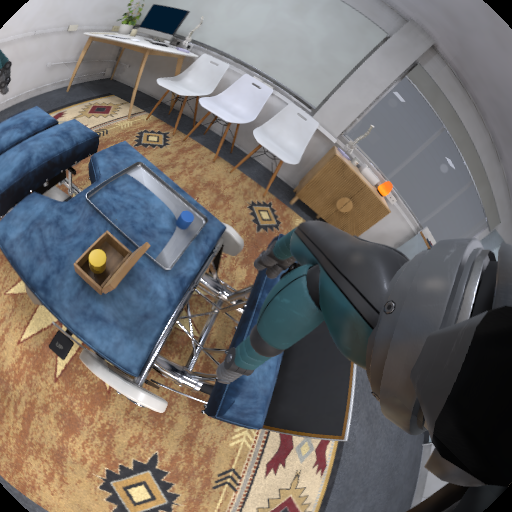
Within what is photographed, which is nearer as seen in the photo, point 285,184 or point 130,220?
point 130,220

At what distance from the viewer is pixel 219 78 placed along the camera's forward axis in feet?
4.757

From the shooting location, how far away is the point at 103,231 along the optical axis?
38.8 centimetres

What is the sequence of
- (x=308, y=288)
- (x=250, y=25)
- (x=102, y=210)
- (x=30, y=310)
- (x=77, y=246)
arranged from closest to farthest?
(x=308, y=288) < (x=77, y=246) < (x=102, y=210) < (x=30, y=310) < (x=250, y=25)

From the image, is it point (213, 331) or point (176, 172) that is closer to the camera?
point (213, 331)

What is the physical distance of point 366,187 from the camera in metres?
1.675

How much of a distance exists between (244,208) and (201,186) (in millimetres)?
379

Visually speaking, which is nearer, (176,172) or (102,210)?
(102,210)

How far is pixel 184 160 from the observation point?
151.1 centimetres

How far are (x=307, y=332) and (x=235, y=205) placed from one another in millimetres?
1534

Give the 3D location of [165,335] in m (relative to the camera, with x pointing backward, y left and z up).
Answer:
(-0.473, 0.235, -0.206)

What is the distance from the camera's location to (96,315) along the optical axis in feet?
1.034

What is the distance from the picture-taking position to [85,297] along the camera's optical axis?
0.312 meters

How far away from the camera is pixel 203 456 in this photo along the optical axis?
57.2 cm

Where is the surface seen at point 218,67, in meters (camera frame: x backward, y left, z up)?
(-1.407, 0.370, 1.857)

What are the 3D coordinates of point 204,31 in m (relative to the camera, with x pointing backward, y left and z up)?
(-1.181, 0.541, 2.360)

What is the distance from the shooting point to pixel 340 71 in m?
1.258

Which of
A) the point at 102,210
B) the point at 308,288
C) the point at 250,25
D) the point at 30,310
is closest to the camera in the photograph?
the point at 308,288

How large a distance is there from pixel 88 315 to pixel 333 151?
208.6 centimetres

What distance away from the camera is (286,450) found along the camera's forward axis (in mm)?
751

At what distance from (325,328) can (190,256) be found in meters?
0.499

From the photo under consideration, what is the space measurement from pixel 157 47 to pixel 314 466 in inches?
127.38

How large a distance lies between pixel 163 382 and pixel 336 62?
2640 mm
